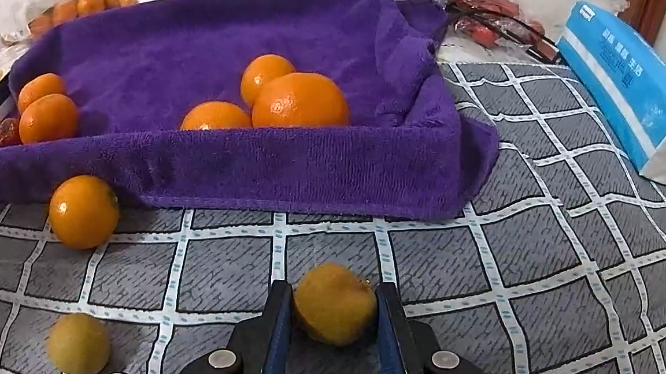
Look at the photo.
**Question:** Hey, how wide's the yellowish fruit seen at (336, 305)? (in centimetres) Leave out the unit.
**Answer:** 2.5

**Question:** Tell me how far it is between the mandarin seen at (298, 99) and the yellowish fruit seen at (336, 305). (in centimetres) Leave out the unit.
**Answer:** 8.3

**Question:** distance from camera to the yellowish fruit seen at (336, 305)? (in centimetres) Leave out the unit.
**Answer:** 10.4

